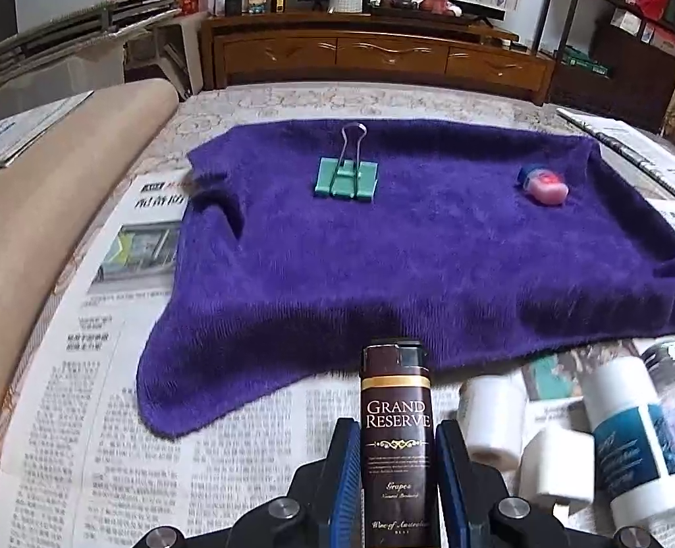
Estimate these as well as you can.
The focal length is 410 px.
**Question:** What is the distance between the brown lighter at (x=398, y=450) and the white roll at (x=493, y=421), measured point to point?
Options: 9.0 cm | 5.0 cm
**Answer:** 5.0 cm

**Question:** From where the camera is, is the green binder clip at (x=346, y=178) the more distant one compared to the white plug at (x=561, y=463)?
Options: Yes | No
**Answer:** Yes

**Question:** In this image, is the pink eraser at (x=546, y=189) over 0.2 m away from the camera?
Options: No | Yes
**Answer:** Yes

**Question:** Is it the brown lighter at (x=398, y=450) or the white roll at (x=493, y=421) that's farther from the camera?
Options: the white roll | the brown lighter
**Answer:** the white roll

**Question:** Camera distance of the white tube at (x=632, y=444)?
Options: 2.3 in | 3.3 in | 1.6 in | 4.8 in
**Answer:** 4.8 in

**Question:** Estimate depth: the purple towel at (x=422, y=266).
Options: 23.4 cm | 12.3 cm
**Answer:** 23.4 cm

